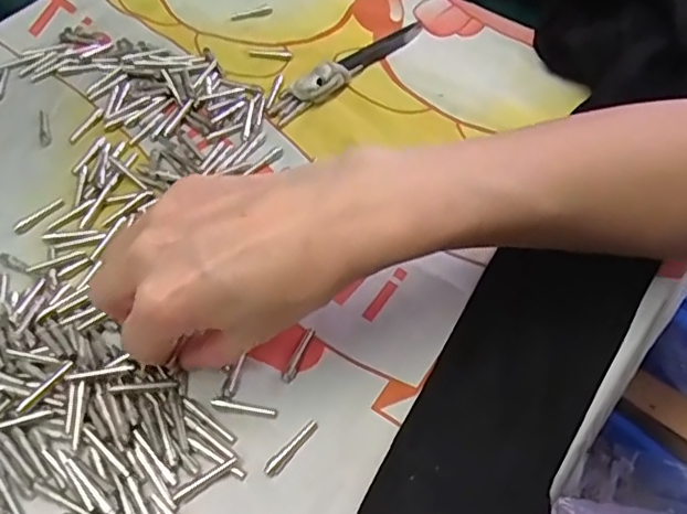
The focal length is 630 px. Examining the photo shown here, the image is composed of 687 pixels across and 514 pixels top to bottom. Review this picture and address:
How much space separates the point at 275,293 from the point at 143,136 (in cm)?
19.3

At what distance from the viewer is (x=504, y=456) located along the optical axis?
0.270 metres

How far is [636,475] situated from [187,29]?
0.836m

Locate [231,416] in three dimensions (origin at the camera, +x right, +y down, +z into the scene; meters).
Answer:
(-0.049, 0.070, 0.277)

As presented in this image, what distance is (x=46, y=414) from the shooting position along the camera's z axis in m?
0.274

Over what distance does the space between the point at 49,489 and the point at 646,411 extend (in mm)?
923

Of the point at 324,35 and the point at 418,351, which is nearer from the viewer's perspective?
the point at 418,351

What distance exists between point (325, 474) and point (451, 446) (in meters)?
0.056

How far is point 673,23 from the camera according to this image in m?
0.382

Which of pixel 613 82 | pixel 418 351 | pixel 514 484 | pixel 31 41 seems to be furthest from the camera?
pixel 31 41

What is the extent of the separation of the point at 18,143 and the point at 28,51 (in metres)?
0.080

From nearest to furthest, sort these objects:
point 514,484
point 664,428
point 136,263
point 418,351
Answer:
point 136,263
point 514,484
point 418,351
point 664,428

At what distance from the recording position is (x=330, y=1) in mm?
441

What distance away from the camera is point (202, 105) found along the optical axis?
0.382 m

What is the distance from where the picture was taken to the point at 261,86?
39.3cm

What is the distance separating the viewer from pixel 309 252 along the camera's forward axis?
0.222 meters

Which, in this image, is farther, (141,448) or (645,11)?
(645,11)

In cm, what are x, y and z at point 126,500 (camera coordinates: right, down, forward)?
(-8.8, 9.9, 25.5)

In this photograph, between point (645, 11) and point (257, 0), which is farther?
point (257, 0)

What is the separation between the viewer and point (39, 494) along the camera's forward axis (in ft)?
0.848

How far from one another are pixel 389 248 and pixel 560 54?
228 millimetres

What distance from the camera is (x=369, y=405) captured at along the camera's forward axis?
0.912 feet

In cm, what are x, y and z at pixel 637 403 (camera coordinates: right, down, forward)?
(45.1, 22.4, 96.1)
